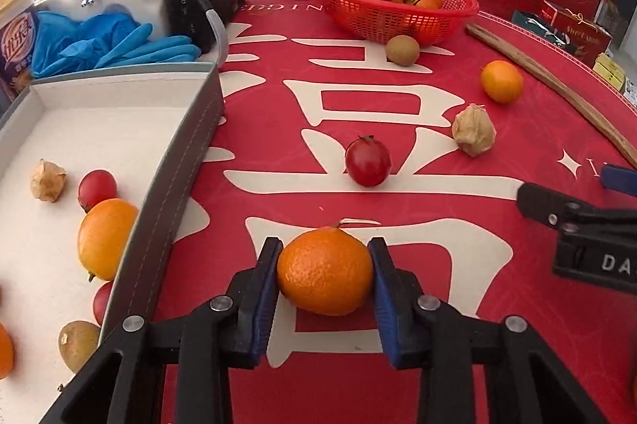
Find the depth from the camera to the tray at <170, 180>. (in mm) 120 mm
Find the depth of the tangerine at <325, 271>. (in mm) 94 mm
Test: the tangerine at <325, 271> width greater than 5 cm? no
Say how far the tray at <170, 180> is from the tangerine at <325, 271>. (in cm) 7.9 cm
